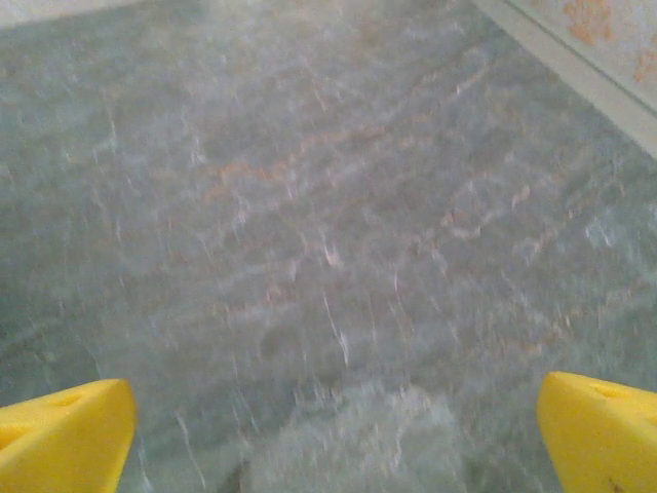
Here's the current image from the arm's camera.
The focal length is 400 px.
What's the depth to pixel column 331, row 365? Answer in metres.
approximately 0.148 metres

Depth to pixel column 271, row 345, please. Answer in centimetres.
approximately 15.4 centimetres

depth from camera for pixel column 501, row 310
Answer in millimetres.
approximately 157 millimetres

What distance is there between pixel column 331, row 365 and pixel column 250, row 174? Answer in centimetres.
approximately 11.2 centimetres

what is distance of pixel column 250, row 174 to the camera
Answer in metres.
approximately 0.212 metres

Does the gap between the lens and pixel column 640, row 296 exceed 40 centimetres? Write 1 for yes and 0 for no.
0

